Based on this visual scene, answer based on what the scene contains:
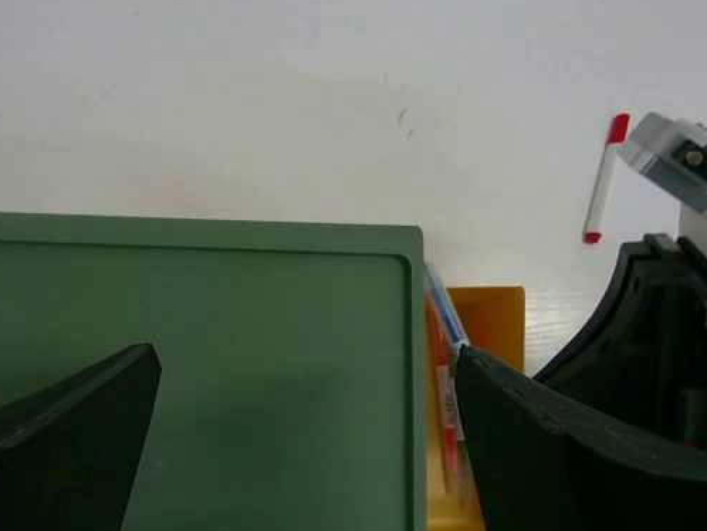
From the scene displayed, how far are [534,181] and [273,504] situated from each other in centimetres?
37.8

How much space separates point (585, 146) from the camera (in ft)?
1.653

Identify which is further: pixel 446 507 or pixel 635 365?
pixel 446 507

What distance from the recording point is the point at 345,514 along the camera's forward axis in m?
0.206

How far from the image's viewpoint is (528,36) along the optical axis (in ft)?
1.677

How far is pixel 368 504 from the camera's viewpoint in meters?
0.208

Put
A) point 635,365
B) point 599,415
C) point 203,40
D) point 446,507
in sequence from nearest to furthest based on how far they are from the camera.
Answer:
point 599,415, point 635,365, point 446,507, point 203,40

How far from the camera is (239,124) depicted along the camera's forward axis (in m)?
0.451

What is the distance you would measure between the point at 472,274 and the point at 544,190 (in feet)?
0.332

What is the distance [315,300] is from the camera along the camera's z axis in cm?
21.8

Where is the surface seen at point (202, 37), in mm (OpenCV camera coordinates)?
(-124, -187, 457)

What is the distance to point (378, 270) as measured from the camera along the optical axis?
0.735 ft

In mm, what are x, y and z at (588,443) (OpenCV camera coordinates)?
(34, 26, 81)

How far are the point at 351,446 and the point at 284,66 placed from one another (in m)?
0.351

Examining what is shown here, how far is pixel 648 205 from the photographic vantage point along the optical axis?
1.659 feet

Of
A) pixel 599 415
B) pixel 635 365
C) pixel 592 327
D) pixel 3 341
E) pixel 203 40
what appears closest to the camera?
pixel 599 415

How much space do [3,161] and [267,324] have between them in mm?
326

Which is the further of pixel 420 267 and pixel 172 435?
pixel 420 267

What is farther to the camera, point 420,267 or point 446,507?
point 446,507

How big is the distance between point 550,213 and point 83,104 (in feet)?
1.295

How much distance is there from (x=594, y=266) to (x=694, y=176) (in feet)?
0.881

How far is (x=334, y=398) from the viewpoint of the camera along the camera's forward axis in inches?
8.39

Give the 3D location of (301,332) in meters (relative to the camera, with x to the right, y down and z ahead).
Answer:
(-0.020, 0.026, 0.215)
